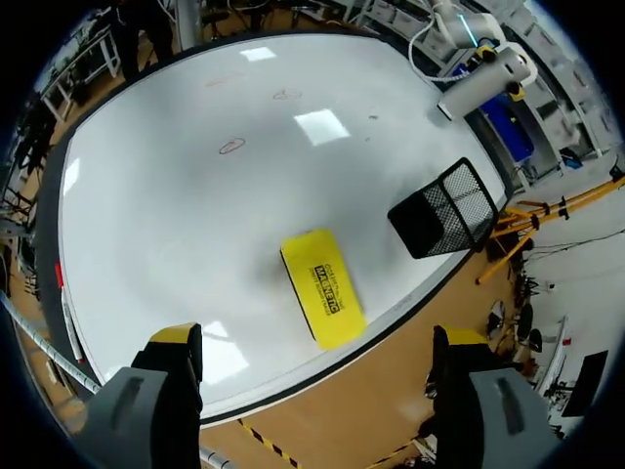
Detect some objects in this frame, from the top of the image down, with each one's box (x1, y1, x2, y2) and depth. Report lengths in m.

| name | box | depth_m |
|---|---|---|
| yellow magnetic eraser | [281, 229, 366, 350] | 0.178 |
| yellow magnetic eraser | [442, 325, 487, 346] | 0.069 |

